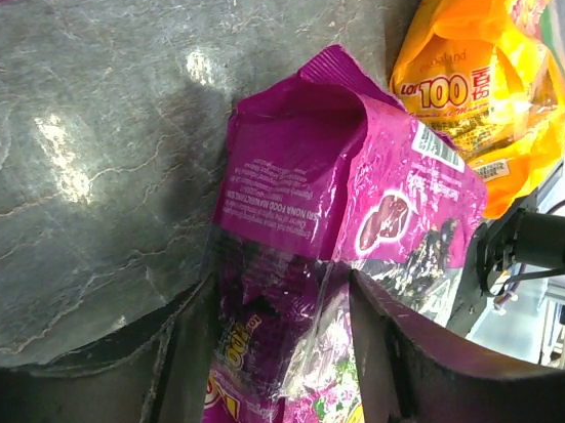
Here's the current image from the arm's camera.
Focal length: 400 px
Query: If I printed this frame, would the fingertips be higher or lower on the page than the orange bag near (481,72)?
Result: lower
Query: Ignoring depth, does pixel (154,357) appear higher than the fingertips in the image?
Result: no
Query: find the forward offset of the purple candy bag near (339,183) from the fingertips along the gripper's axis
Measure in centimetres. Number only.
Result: 0.9
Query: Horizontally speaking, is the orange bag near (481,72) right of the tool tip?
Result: yes
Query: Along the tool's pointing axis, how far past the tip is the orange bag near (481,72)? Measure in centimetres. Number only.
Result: 11.4
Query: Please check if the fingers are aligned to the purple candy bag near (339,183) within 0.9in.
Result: no
